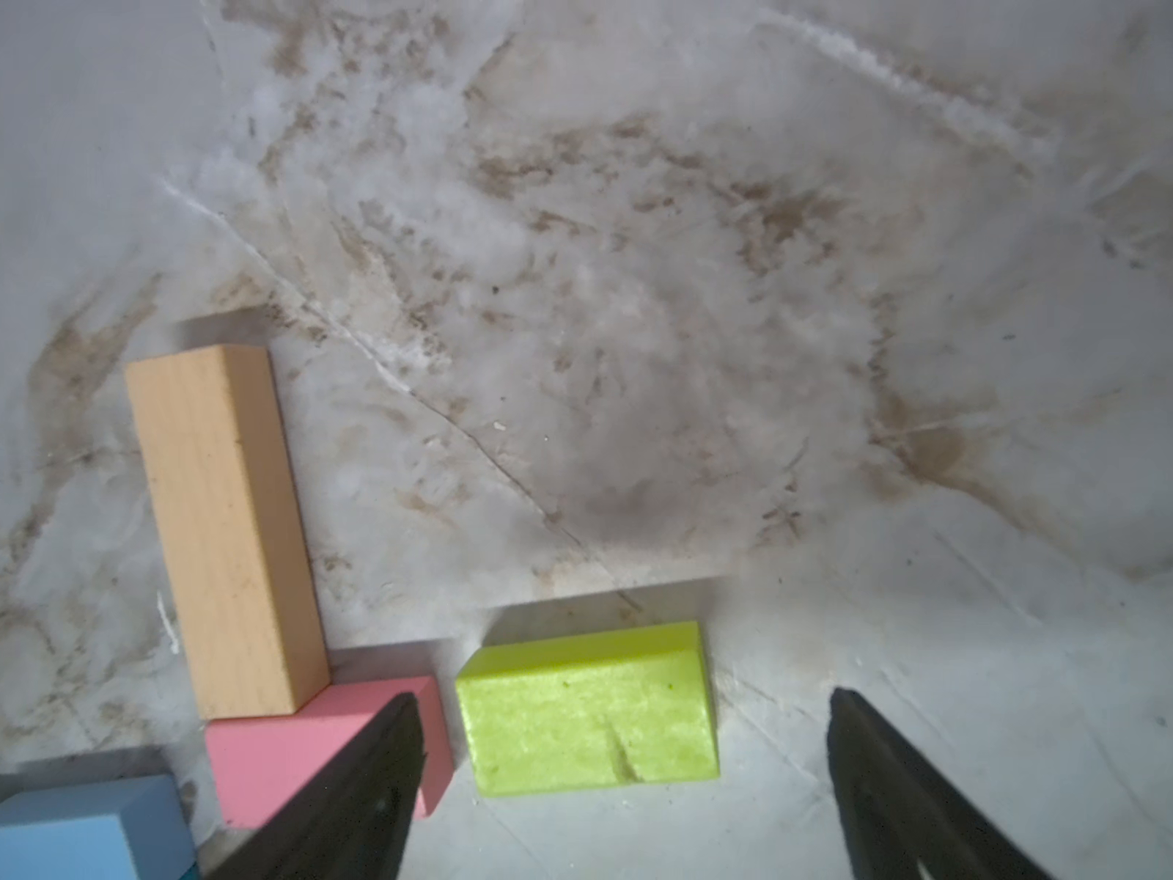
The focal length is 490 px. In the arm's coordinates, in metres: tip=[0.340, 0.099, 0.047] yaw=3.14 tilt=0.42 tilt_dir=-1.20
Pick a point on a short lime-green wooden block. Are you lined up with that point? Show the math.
Short lime-green wooden block: pixel (591, 713)
Where the gripper would land: (642, 670)
Gap right in the image: about -0.012 m
Gap up in the image: about -0.011 m
Image right, in the arm's axes = (cos(yaw), sin(yaw)) = (cos(3.14), sin(3.14)) = (-1.000, 0.002)
Image up, in the arm's axes = (-sin(yaw), cos(yaw)) = (-0.002, -1.000)
Move = gap right * image right + gap up * image up = -0.012 * (-1.000, 0.002) + (-0.011) * (-0.002, -1.000) = (0.012, 0.011) m
Target = tip + move = (0.340, 0.099) + (0.012, 0.011) = (0.352, 0.110) m
Length of the move = sqrt(0.012^2 + 0.011^2) = 0.016 m
Lined up (within 0.02 m)? 0.016 < 0.02, so yes
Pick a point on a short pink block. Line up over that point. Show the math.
Short pink block: pixel (300, 752)
Where the gripper would land: (642, 670)
Gap right in the image: about -0.089 m
Gap up in the image: about -0.028 m
Image right, in the arm's axes = (cos(yaw), sin(yaw)) = (cos(3.14), sin(3.14)) = (-1.000, 0.002)
Image up, in the arm's axes = (-sin(yaw), cos(yaw)) = (-0.002, -1.000)
Move = gap right * image right + gap up * image up = -0.089 * (-1.000, 0.002) + (-0.028) * (-0.002, -1.000) = (0.089, 0.028) m
Target = tip + move = (0.340, 0.099) + (0.089, 0.028) = (0.429, 0.127) m
Length of the move = sqrt(0.089^2 + 0.028^2) = 0.093 m
Lined up before moving (within 0.02 m)? 0.093 >= 0.02, so no
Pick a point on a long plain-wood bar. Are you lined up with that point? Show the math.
Long plain-wood bar: pixel (222, 525)
Where the gripper would land: (642, 670)
Gap right in the image: about -0.107 m
Gap up in the image: about 0.027 m
Image right, in the arm's axes = (cos(yaw), sin(yaw)) = (cos(3.14), sin(3.14)) = (-1.000, 0.002)
Image up, in the arm's axes = (-sin(yaw), cos(yaw)) = (-0.002, -1.000)
Move = gap right * image right + gap up * image up = -0.107 * (-1.000, 0.002) + 0.027 * (-0.002, -1.000) = (0.107, -0.027) m
Target = tip + move = (0.340, 0.099) + (0.107, -0.027) = (0.447, 0.072) m
Length of the move = sqrt(0.107^2 + (-0.027)^2) = 0.110 m
Lined up (within 0.02 m)? 0.110 >= 0.02, so no
